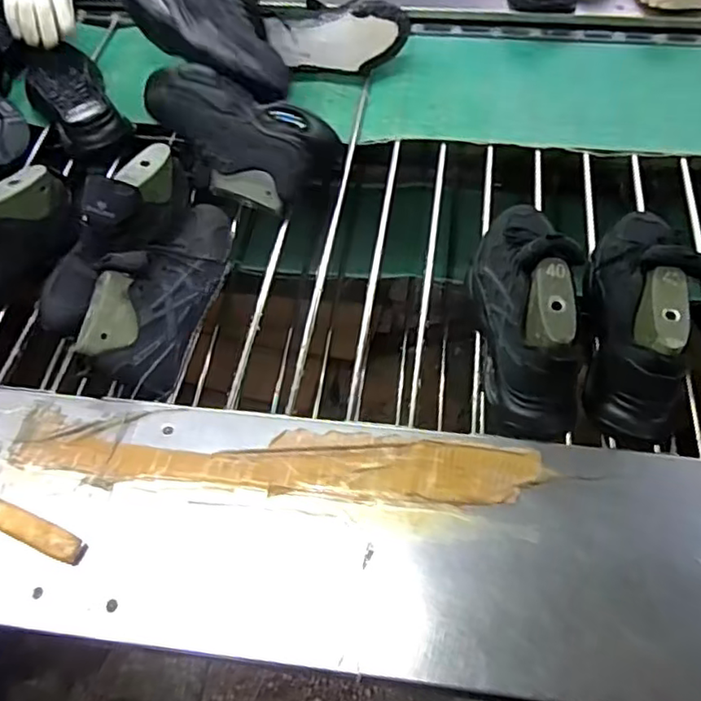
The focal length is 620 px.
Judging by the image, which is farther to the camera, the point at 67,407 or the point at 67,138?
the point at 67,138

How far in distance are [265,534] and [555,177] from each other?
111.9 centimetres

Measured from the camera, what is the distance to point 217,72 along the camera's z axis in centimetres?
89.8

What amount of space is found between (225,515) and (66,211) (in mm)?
500

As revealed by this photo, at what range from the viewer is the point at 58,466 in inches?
25.72

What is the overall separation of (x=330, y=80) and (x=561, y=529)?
87.1cm

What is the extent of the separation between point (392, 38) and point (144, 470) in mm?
845

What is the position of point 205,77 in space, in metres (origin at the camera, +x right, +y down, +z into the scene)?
(-0.207, -0.391, 0.904)

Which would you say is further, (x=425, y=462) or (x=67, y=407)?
(x=67, y=407)

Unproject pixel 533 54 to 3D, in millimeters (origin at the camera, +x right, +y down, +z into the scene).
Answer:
(322, -518, 1093)

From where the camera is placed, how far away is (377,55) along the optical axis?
1097 millimetres

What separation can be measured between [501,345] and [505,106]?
525mm

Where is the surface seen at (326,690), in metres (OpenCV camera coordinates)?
(-0.046, 0.670, 1.199)

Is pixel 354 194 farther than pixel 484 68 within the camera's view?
Yes

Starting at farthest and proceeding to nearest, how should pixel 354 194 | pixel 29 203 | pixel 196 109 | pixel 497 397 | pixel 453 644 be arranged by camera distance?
pixel 354 194 → pixel 196 109 → pixel 29 203 → pixel 497 397 → pixel 453 644

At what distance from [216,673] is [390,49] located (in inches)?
48.53

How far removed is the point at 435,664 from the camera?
1.716 ft

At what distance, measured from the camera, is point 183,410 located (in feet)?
2.274

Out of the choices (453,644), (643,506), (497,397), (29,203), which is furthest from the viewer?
(29,203)

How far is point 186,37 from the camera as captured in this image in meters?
0.900

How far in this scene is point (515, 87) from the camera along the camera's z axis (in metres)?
1.045

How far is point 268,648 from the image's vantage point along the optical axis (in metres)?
0.534

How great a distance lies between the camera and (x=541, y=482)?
60.9 centimetres
